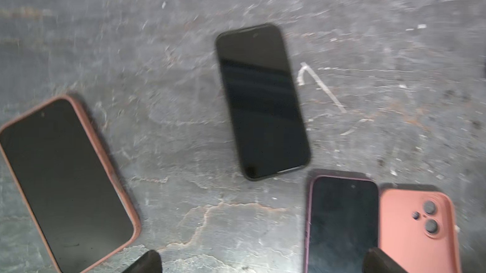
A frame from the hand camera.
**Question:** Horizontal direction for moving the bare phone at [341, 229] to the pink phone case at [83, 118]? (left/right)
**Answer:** left

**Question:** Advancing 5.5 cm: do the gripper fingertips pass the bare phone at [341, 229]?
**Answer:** no

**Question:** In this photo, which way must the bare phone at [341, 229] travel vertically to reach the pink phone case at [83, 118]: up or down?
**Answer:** up

